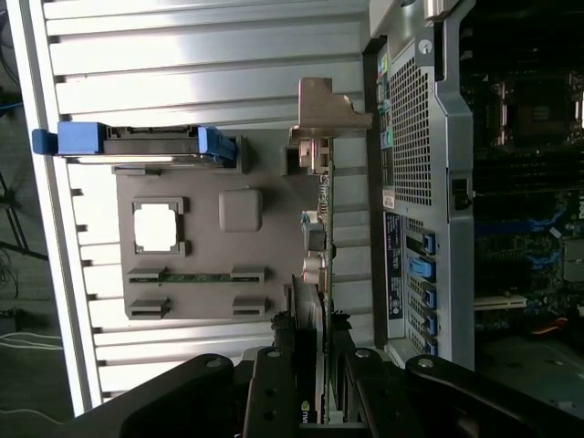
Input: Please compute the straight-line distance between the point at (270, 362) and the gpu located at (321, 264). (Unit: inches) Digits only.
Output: 2.3
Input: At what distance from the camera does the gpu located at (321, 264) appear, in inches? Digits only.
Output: 6.0
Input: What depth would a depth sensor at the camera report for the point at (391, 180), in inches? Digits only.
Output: 13.5
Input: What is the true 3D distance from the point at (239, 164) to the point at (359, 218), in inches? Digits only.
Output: 5.6
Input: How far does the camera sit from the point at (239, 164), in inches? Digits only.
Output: 13.6
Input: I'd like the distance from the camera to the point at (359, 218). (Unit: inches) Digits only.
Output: 15.5
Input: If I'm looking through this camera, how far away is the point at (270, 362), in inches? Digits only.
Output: 3.9
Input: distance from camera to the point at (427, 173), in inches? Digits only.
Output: 10.0
